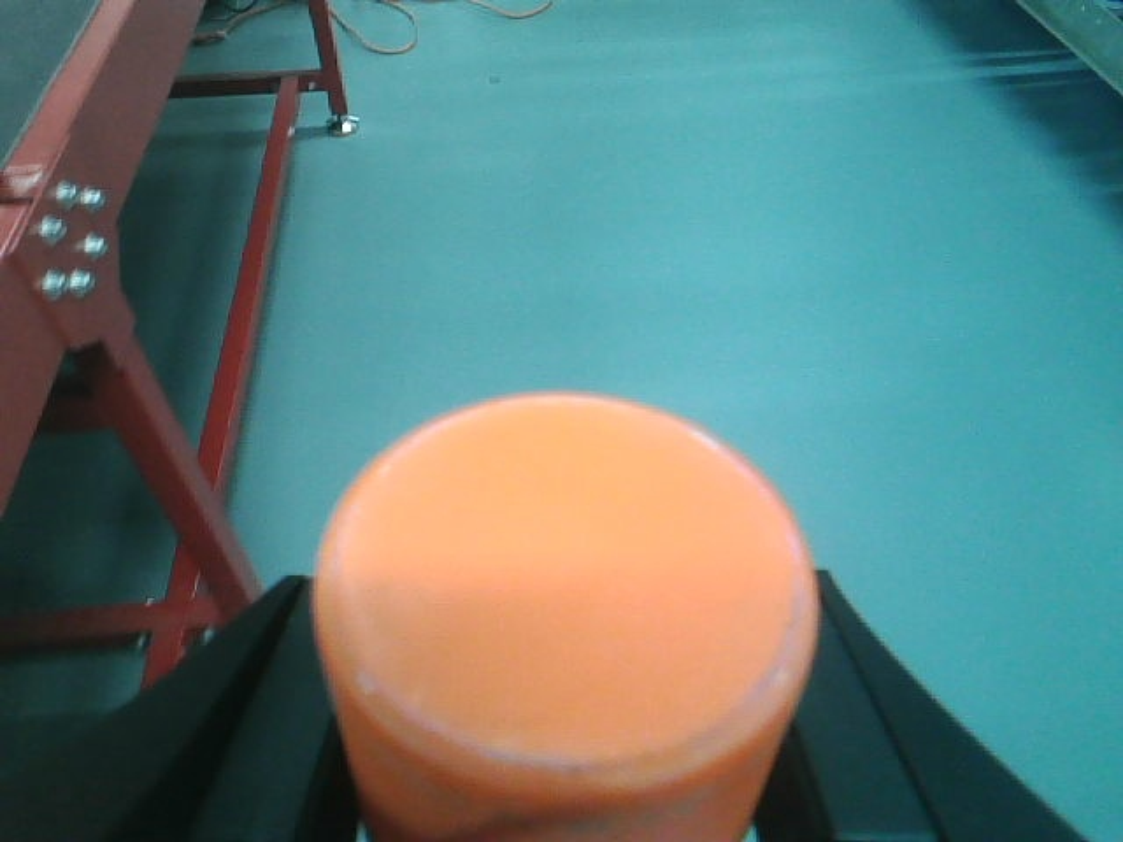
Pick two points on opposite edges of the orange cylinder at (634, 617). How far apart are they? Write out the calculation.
Actual span ≈ 5.4 cm
Endpoints: (314, 617), (818, 617)
Apparent span = 818 - 314 = 504 px
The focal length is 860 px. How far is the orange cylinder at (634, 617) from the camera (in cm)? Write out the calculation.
Depth = focal length · actual span / apparent span = 860 · 5.4 / 504 = 9.2 cm
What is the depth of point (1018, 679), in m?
1.143
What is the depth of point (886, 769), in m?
0.092
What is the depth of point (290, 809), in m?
0.090
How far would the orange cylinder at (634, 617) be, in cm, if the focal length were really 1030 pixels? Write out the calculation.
Depth = focal length · actual span / apparent span = 1030 · 5.4 / 504 = 11.0 cm
